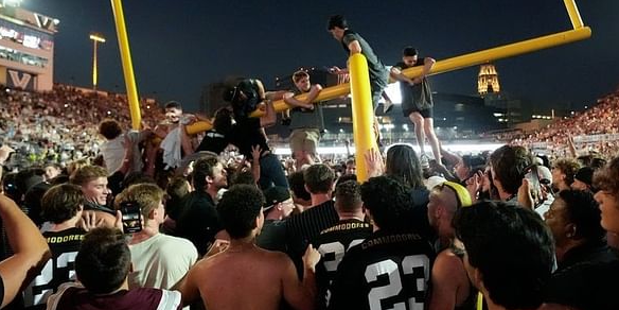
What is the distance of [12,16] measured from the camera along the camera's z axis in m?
43.0

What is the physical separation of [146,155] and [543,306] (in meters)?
4.61

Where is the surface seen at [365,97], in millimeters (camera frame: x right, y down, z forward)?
(360, -374, 3073)

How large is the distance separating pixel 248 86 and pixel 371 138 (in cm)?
161

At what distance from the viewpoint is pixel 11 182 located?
4.91 metres

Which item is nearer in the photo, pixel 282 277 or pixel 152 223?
pixel 282 277

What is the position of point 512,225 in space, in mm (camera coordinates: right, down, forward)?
(521, 181, 1210)

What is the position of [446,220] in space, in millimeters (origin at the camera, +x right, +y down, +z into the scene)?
(650, 308, 2244)

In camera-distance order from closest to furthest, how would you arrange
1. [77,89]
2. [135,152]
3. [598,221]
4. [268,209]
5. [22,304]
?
1. [598,221]
2. [22,304]
3. [268,209]
4. [135,152]
5. [77,89]

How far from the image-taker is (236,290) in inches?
79.3

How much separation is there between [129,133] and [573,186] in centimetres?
405

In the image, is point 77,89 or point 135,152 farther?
point 77,89

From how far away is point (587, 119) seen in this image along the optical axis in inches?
1223

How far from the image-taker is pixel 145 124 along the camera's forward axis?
213 inches

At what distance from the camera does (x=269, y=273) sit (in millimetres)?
2024

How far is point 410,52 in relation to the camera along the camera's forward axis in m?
4.11

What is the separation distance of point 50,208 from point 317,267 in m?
1.31

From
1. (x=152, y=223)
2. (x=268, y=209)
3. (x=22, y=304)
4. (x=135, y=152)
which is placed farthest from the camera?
(x=135, y=152)

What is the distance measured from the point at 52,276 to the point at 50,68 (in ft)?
167

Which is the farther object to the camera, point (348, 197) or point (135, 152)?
point (135, 152)

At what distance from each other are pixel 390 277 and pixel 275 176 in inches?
96.8

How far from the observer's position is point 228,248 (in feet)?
6.97

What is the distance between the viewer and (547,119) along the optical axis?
45635mm
